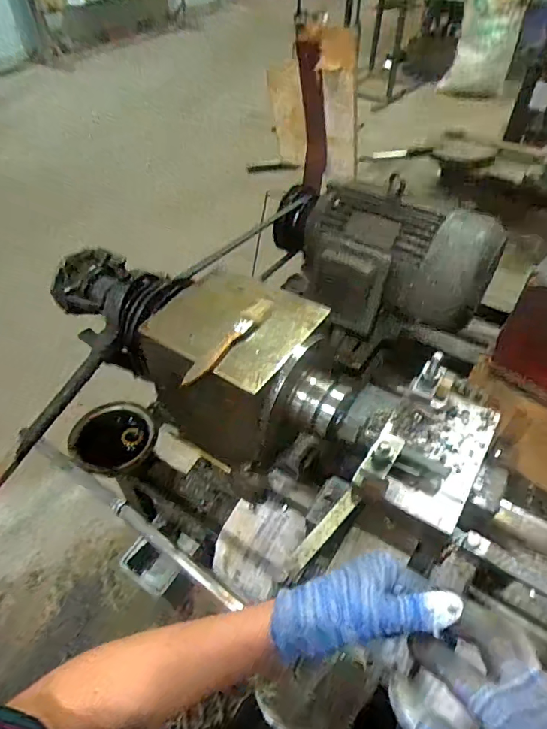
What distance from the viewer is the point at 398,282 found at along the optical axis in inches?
28.63

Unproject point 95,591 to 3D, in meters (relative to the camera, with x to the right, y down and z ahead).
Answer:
(-0.516, 0.658, 1.326)

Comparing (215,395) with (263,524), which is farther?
(263,524)

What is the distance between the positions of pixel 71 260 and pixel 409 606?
0.63 meters

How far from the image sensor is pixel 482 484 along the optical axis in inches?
22.16

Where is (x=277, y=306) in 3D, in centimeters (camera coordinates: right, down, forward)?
(0.5, -7.0, 55.1)

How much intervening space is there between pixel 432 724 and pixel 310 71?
962 millimetres

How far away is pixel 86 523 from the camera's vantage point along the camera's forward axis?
144.6 cm

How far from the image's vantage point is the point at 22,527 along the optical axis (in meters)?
1.38

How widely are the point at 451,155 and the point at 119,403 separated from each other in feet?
3.87

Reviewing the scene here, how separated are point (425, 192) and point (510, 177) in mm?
235

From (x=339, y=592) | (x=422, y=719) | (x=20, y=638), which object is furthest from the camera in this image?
(x=20, y=638)

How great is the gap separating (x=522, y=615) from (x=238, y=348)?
0.41 metres

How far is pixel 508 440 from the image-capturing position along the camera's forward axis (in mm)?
706

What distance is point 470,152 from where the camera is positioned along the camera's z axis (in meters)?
1.33

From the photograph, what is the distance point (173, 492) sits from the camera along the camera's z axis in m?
0.72

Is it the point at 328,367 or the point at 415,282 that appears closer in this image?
the point at 415,282

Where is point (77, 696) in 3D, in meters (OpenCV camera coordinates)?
(-0.136, 0.230, 0.317)

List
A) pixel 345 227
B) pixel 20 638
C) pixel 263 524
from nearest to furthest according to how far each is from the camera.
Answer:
pixel 263 524 < pixel 345 227 < pixel 20 638

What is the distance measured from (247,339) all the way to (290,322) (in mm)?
56

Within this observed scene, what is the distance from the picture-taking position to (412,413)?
1.831 feet

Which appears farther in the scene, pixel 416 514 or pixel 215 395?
pixel 215 395

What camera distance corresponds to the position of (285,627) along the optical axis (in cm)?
32.4
